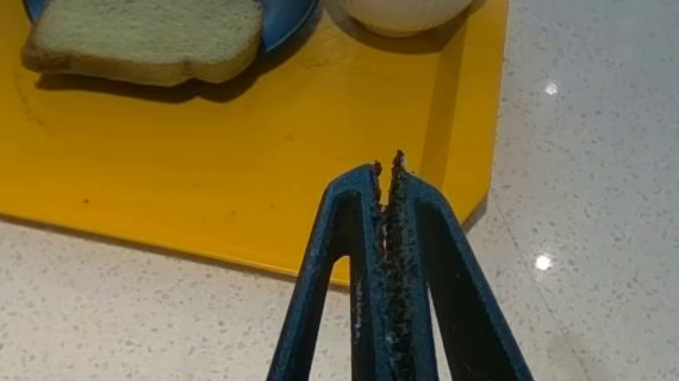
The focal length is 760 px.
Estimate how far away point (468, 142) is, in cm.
42.5
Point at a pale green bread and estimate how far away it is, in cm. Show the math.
Pixel: (142, 24)
Endpoints: (43, 12), (259, 38)
Size in the image = √((259 - 43)² + (38 - 12)²) = 218 px
Actual size ≈ 13.6 cm
Depth = focal length · actual size / size in the image = 760 · 13.6 / 218 = 47.4 cm
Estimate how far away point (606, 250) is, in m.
0.42
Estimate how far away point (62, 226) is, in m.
0.41
